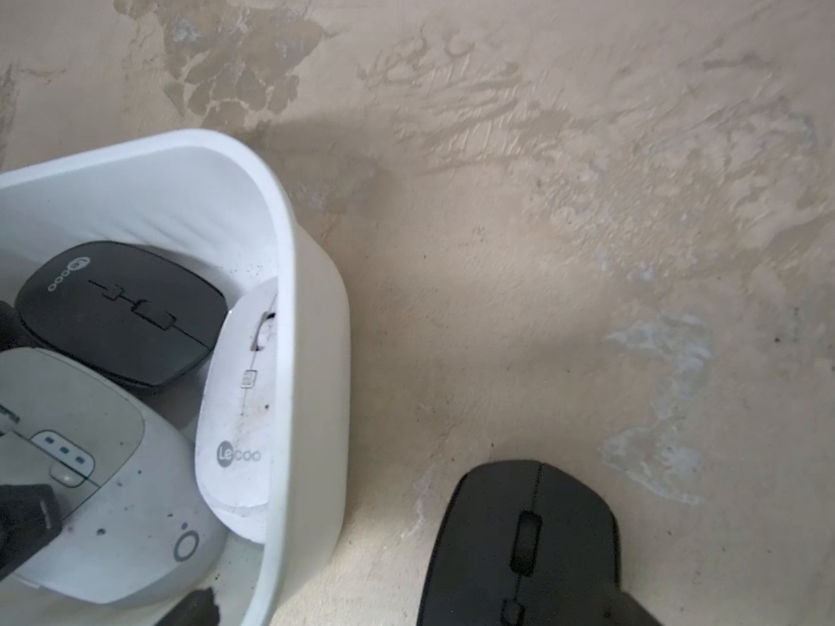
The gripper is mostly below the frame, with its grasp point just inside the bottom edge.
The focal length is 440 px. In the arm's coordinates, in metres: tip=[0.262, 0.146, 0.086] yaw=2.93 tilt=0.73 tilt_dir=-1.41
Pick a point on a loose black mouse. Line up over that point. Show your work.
Loose black mouse: pixel (513, 593)
Where the gripper would land: (458, 571)
Gap right in the image ≈ 0.017 m
Gap up in the image ≈ -0.004 m
Image right, in the arm's axes = (cos(yaw), sin(yaw)) = (cos(2.93), sin(2.93)) = (-0.978, 0.210)
Image up, in the arm's axes = (-sin(yaw), cos(yaw)) = (-0.210, -0.978)
Move = gap right × image right + gap up × image up = 0.017 × (-0.978, 0.210) + (-0.004) × (-0.210, -0.978) = (-0.016, 0.007) m
New position = tip + move = (0.262, 0.146) + (-0.016, 0.007) = (0.246, 0.153) m
Distance to move = √((-0.016)² + 0.007²) = 0.017 m
Lined up before the move (within 0.02 m)? 0.017 < 0.02, so yes
